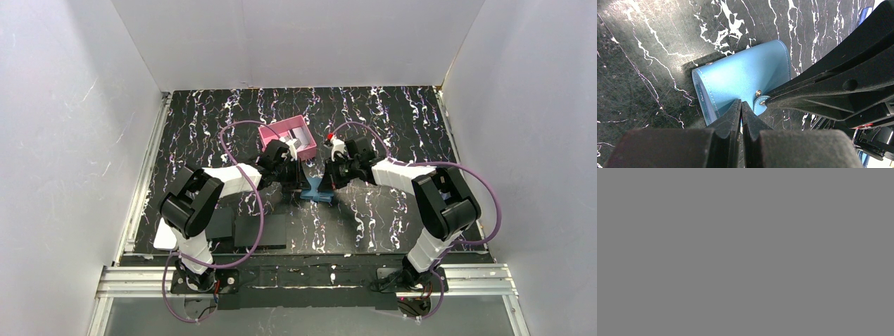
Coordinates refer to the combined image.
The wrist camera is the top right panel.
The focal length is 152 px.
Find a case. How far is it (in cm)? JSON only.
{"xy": [744, 75], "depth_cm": 14.6}
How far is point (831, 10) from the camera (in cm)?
28.0
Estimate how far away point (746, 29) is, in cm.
16.4
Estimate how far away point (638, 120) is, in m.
0.120
